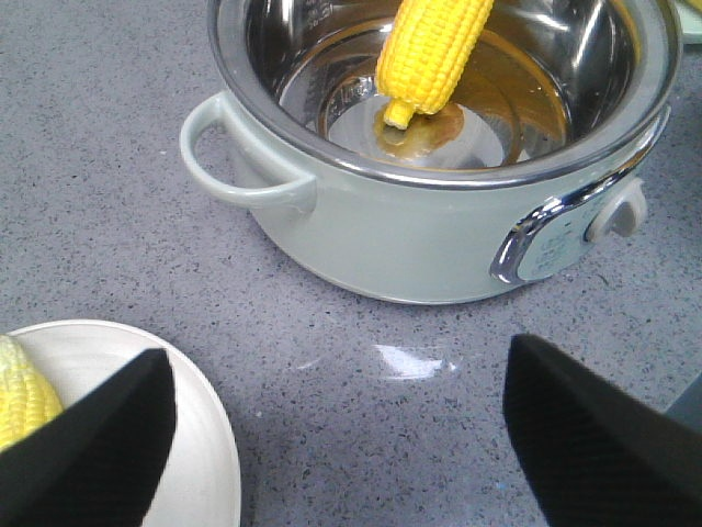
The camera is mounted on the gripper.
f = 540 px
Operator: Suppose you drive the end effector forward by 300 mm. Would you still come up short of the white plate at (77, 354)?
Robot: no
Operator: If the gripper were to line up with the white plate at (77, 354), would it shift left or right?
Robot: Compared with the jaws, the white plate at (77, 354) is off to the left.
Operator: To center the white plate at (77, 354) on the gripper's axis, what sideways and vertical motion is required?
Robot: In the tool frame, pointing the fingers straight at the white plate at (77, 354) calls for a shift of 146 mm left and 101 mm down.
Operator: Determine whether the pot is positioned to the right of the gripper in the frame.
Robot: yes
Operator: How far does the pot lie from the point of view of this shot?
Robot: The camera's distance to the pot comes out to 236 mm.
